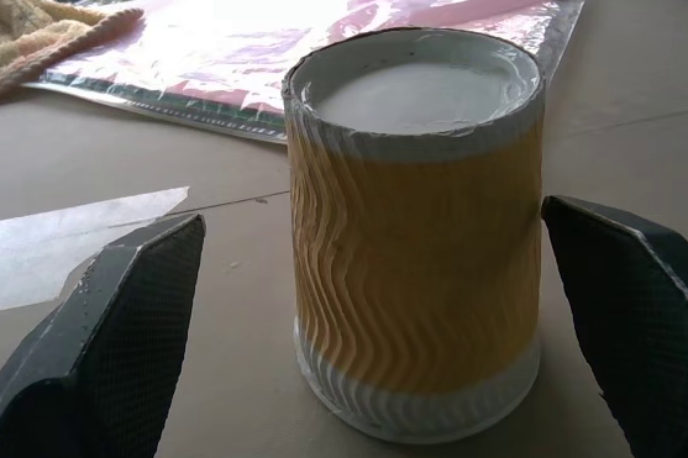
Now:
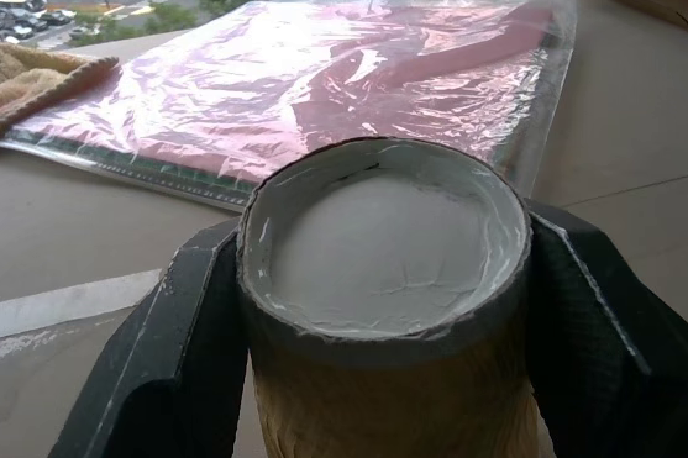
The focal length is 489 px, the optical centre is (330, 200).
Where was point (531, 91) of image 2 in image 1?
[540, 37]
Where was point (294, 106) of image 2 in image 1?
hidden
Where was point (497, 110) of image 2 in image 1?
hidden
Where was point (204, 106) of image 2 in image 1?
[226, 51]
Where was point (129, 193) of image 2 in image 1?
[157, 126]
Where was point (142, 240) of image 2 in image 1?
[171, 163]
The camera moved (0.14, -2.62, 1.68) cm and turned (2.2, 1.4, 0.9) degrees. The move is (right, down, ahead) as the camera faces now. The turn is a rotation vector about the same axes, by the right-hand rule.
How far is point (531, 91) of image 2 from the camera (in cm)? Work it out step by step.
In image 1: (540, 37)
Lens distortion: small
Without the rotation = (540, 37) rotated by (-2.2, -1.4, -0.9) degrees = (521, 56)
Disparity in y = 56 - 91 = -35 px
Pixels from centre = 56 - 200 = -144 px
Depth = (focal length * move down - pixels from centre * move ahead) / disparity = (489 * (-2.62) - (-144) * 1.68) / (-35) = (-1281.18 - (-241.92)) / (-35) = -1039.26 / (-35) = 29.7 cm
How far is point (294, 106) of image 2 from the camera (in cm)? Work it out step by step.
In image 1: hidden, so can't triangulate
Depth: about 31.4 cm
